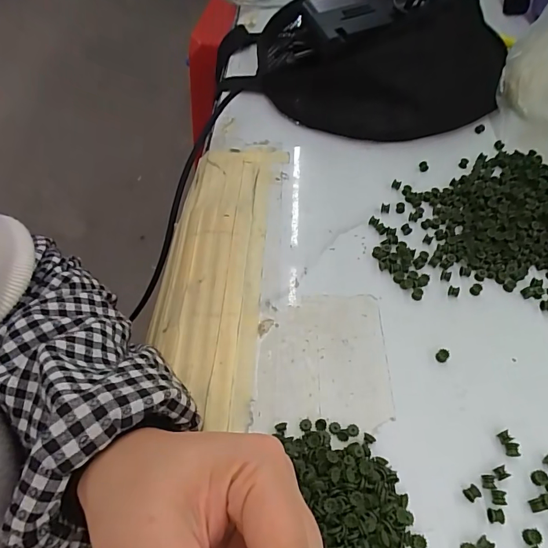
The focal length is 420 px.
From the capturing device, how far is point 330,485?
21.7 cm

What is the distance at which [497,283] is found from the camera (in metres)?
0.302

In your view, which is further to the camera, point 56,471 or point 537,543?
point 537,543

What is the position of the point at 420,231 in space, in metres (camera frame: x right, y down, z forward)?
(0.119, -0.034, 0.332)

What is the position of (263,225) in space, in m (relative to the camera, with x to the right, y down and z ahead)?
(-0.008, -0.039, 0.339)

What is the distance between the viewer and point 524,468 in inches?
9.00

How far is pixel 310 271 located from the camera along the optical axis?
1.027 feet

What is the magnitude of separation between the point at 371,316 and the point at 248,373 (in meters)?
0.094

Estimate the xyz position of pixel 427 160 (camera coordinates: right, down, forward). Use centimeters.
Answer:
(14.0, -10.3, 37.5)

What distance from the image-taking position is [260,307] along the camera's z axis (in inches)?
11.63

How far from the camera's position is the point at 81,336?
0.232 metres

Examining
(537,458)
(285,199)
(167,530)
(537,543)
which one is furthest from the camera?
(285,199)

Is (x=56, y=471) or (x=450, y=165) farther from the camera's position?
(x=450, y=165)

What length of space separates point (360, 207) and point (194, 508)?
261mm

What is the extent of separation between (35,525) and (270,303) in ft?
0.582

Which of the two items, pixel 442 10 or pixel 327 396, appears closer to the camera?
pixel 327 396

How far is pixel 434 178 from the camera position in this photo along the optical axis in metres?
0.373

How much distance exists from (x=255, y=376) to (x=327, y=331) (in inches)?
2.30

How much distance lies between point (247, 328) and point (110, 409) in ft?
0.398

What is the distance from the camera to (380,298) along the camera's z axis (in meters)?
0.298

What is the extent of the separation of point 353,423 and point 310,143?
0.259 m

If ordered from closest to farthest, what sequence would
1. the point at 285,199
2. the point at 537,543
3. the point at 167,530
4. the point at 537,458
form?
the point at 167,530 → the point at 537,543 → the point at 537,458 → the point at 285,199

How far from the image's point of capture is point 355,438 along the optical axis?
242mm
